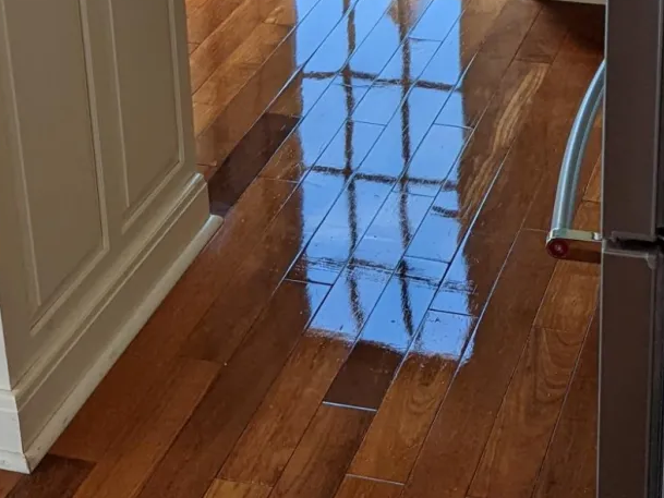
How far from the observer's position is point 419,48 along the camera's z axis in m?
3.39

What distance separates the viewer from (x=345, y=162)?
2.87 metres

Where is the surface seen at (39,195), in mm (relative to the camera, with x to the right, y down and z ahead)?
(-439, -80, 1959)

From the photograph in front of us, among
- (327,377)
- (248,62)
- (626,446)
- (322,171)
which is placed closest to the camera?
(626,446)

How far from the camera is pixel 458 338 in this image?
231 cm

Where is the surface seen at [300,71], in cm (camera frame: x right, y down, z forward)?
(-8, -45, 328)

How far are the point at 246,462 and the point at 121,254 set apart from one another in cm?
48

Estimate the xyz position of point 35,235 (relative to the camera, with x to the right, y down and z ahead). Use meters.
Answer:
(-0.45, -0.02, 1.97)

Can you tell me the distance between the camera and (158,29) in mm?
2315

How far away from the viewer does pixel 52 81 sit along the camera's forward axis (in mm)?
1948

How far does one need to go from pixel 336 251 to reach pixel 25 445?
792 mm

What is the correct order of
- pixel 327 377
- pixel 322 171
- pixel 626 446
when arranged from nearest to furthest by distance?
pixel 626 446, pixel 327 377, pixel 322 171

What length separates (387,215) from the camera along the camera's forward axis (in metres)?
2.68

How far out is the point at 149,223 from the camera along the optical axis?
2.38m

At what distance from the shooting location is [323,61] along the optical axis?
3.34 metres

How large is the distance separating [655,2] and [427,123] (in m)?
2.06

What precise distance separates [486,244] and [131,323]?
0.72 meters

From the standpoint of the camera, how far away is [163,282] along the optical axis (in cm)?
243

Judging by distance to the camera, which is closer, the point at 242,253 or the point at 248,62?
the point at 242,253

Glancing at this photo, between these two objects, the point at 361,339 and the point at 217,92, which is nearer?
the point at 361,339

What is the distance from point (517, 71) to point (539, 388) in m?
1.27

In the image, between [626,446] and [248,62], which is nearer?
[626,446]

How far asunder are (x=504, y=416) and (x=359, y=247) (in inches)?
22.9
